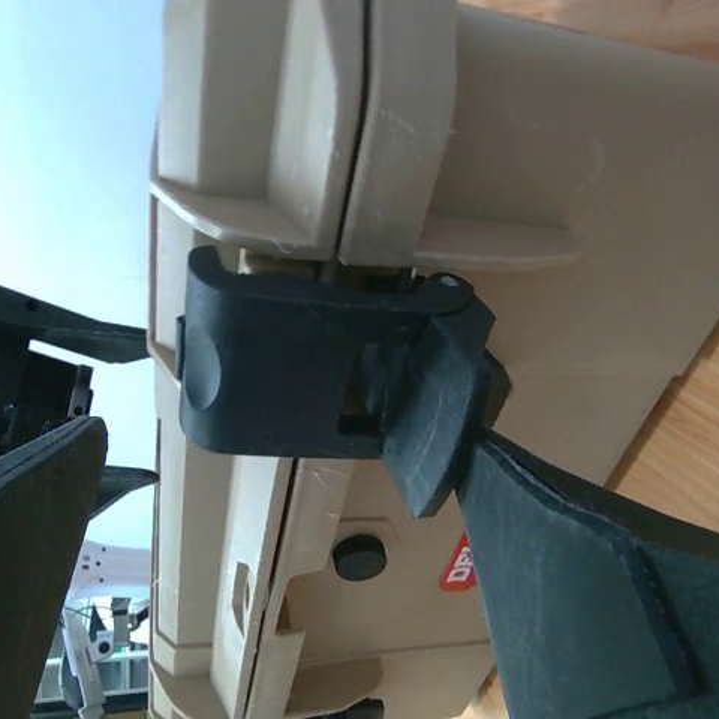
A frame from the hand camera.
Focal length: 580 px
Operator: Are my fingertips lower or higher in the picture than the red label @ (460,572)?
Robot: higher
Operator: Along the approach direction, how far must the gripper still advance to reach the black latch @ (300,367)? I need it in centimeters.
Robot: 0.6
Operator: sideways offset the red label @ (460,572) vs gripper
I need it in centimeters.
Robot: 8.6 right
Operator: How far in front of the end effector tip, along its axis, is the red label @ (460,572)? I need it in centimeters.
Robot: 2.4
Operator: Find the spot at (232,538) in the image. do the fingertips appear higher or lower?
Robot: higher
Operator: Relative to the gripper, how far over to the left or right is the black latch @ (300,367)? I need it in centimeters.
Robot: 0.6 right
